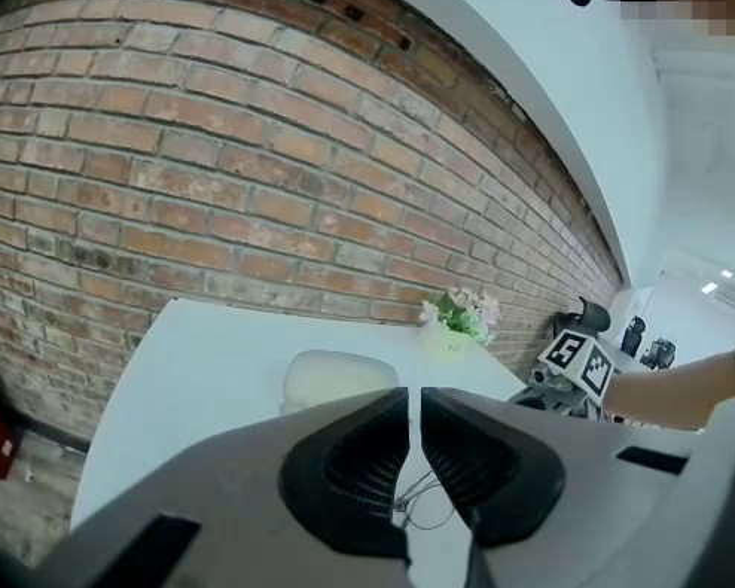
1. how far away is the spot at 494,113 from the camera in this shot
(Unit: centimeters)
41.4cm
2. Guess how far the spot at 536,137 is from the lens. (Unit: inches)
18.7in
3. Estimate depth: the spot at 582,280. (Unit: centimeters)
100.4cm
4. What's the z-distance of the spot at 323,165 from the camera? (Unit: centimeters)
38.6cm
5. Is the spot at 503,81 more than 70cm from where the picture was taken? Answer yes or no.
No
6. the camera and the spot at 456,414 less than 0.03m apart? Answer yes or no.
No
